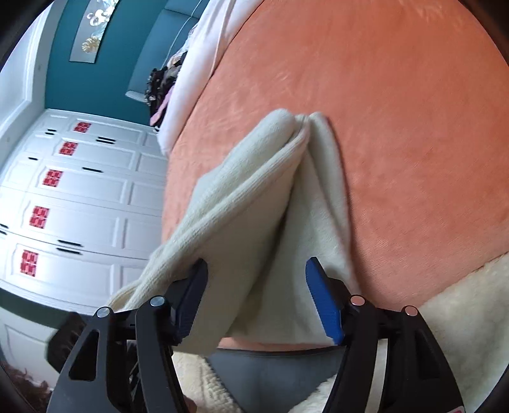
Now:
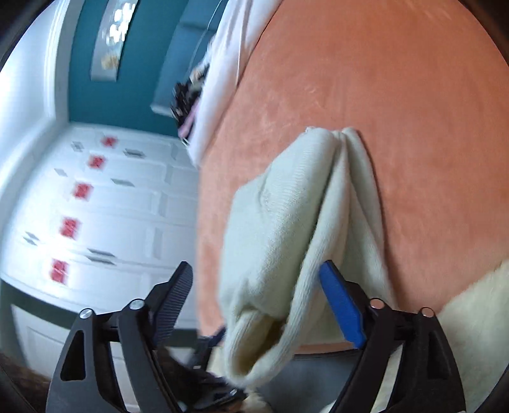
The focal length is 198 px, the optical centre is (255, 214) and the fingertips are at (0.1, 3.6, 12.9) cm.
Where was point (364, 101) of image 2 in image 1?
[337, 89]
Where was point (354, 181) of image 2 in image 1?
[318, 169]
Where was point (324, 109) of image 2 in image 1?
[295, 95]
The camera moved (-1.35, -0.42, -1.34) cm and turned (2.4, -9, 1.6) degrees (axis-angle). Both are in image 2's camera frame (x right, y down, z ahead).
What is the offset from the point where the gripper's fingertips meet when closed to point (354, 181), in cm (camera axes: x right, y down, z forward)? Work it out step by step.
In image 1: (318, 169)
Lens distortion: too large to triangulate
Depth by eye: about 17.5 cm
Right of the camera: about 9.7 cm
Down from the camera: about -3.2 cm
Offset = (right, down, depth) - fingertips = (9.7, -3.2, 17.5) - (0.1, 3.6, 12.9) = (9.6, -6.8, 4.6) cm
Between the fingers? no
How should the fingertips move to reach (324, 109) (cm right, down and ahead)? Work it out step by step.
In image 1: (295, 95)
Lens distortion: too large to triangulate
Depth by eye: about 24.8 cm
Right of the camera: about 10.2 cm
Down from the camera: about -15.4 cm
Offset = (right, down, depth) - fingertips = (10.2, -15.4, 24.8) - (0.1, 3.6, 12.9) = (10.1, -19.0, 11.9) cm
Between the fingers? no
